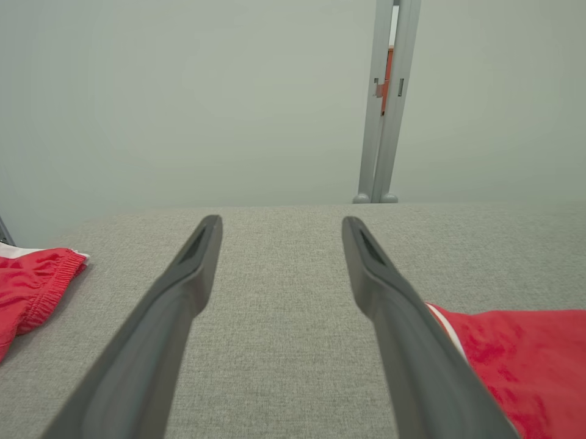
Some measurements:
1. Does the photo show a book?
no
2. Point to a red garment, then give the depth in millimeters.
(553,359), 187 mm
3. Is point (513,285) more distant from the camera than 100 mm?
yes
